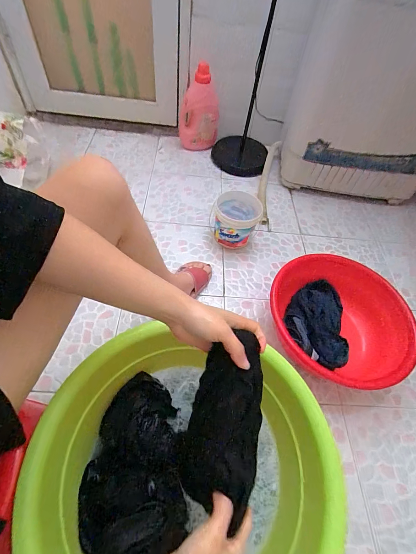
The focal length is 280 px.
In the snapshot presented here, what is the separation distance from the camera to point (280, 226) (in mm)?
1050

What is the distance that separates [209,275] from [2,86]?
1.088m

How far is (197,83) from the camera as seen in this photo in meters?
1.042

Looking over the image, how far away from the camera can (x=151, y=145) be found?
119.3 cm

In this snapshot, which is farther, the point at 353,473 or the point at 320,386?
the point at 320,386

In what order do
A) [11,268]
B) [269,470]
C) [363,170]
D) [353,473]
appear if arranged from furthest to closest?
[363,170]
[353,473]
[269,470]
[11,268]

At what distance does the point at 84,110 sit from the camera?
3.853 feet

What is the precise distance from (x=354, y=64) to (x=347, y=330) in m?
0.807

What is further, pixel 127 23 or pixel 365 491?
pixel 127 23

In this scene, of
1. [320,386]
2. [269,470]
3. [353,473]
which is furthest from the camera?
[320,386]

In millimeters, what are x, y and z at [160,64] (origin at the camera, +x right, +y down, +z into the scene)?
(-164, -727, 968)

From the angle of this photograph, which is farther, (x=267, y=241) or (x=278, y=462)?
(x=267, y=241)

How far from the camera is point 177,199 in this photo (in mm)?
1105

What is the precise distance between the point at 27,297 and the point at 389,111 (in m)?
1.217

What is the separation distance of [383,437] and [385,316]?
0.284 meters

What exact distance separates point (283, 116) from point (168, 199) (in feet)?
1.955

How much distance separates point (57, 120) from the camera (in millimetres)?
1198

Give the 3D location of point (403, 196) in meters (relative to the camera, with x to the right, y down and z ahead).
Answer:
(0.772, -0.319, 1.118)

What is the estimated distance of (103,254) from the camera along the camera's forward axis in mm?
342

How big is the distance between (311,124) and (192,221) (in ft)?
2.023

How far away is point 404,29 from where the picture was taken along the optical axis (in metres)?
0.760

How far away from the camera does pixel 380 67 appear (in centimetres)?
87.0

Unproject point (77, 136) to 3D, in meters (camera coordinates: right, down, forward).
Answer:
(-0.543, -0.583, 1.174)
